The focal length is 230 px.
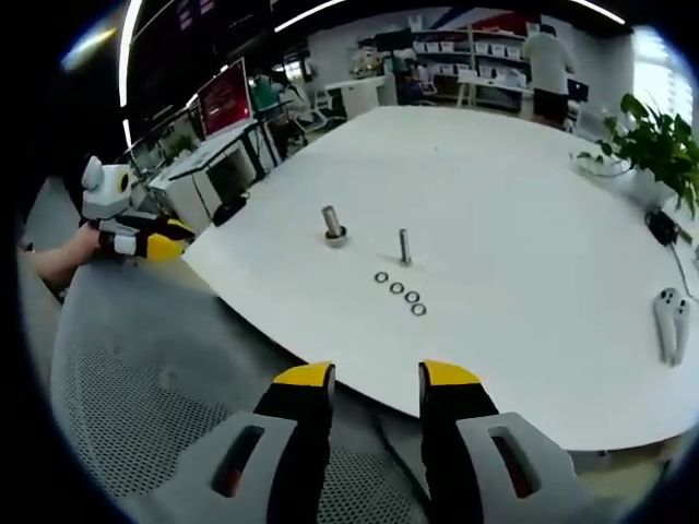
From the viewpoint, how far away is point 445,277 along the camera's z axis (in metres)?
0.297

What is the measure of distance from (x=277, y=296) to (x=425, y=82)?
4.391 m

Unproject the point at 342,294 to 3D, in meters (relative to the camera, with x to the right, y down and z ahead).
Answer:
(-0.034, 0.044, 0.311)

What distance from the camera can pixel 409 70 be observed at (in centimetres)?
277.6

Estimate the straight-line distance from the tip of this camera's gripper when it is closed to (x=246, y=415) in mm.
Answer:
88

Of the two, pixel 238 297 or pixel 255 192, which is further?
pixel 255 192

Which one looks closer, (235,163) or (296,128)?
(235,163)

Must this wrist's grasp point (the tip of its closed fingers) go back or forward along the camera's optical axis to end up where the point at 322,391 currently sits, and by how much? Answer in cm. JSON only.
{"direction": "back", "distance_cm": 4.9}

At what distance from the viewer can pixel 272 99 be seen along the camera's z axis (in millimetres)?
1490

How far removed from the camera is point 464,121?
0.724 meters

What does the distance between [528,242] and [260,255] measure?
0.466 m

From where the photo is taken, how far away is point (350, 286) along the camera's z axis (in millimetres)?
317

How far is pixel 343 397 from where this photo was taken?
219 millimetres

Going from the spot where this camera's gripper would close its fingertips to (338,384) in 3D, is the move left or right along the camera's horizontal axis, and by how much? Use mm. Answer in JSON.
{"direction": "left", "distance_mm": 44}

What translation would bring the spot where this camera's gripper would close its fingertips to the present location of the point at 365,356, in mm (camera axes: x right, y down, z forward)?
(-13, 52, 120)

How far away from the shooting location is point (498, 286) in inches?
10.61

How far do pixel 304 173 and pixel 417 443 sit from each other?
651mm

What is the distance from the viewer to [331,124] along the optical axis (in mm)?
3149

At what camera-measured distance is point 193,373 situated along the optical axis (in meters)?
0.254

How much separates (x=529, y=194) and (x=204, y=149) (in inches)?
38.12

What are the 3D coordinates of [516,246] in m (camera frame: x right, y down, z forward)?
(0.230, -0.024, 0.305)

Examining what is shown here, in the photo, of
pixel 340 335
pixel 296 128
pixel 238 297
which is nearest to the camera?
pixel 340 335

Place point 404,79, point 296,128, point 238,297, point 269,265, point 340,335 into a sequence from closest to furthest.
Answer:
1. point 340,335
2. point 238,297
3. point 269,265
4. point 296,128
5. point 404,79

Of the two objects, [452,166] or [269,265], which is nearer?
[269,265]

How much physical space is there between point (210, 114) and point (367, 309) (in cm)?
93.4

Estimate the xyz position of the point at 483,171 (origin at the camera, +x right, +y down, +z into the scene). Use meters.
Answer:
(0.266, -0.206, 0.455)

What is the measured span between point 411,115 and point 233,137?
0.724m
